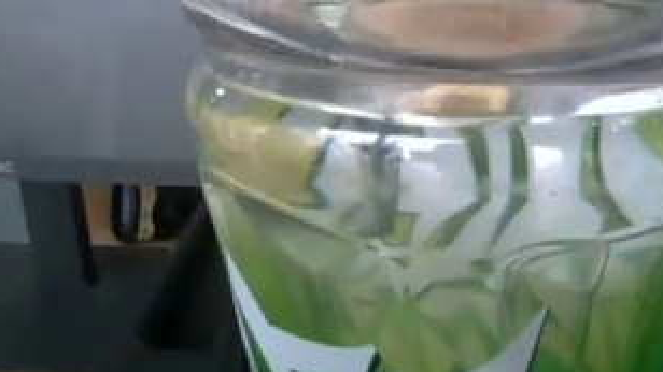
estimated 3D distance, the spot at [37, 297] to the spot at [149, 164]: 0.144m.
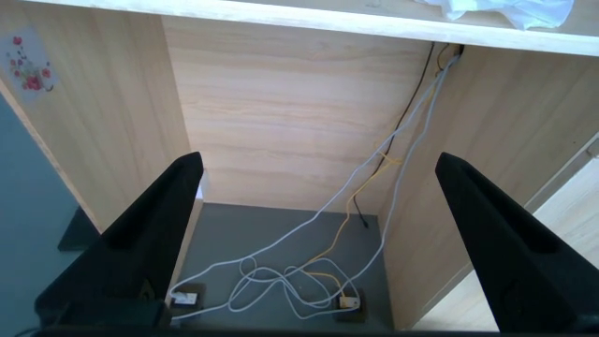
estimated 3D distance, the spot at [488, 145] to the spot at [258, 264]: 0.780m.
